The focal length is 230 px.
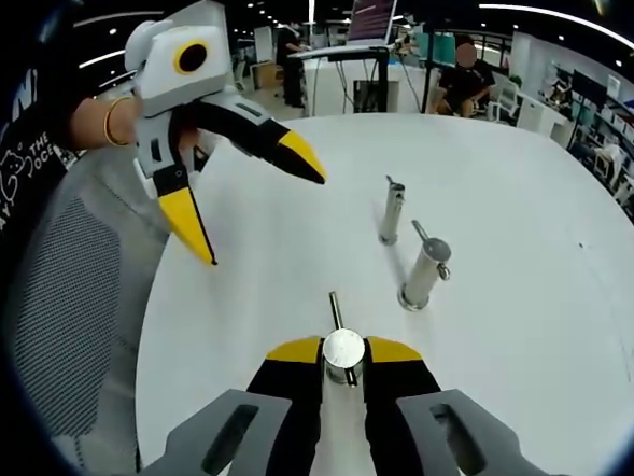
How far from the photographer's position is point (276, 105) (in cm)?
324.9

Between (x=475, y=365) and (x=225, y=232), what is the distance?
0.917 feet

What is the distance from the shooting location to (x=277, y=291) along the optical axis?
0.192 meters

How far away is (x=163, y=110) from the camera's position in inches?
4.81

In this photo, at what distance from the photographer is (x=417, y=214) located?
0.239 meters

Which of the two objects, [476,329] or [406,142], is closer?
[476,329]

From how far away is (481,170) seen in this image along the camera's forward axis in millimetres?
298

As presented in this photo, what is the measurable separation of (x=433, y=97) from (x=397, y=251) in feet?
6.895

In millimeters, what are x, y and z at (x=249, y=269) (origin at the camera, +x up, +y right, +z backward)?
(-30, -65, -210)

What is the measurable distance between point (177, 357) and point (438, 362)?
0.214 m

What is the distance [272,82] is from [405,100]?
11.129 ft

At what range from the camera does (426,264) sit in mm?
129

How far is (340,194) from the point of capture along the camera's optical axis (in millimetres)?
274

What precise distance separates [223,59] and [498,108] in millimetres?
2597

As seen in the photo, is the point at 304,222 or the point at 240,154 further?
the point at 240,154

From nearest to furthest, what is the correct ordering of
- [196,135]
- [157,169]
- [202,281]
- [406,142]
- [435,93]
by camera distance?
[157,169] < [196,135] < [202,281] < [406,142] < [435,93]

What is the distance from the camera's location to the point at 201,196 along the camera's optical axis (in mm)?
306

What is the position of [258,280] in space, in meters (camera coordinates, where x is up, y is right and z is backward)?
(-0.039, -0.053, -0.201)

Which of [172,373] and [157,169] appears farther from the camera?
[172,373]

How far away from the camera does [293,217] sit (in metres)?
0.254

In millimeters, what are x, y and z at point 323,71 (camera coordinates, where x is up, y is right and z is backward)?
(1353, 29, -1495)

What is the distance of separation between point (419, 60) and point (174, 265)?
2.117 m

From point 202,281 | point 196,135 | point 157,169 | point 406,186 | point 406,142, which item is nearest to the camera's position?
point 157,169
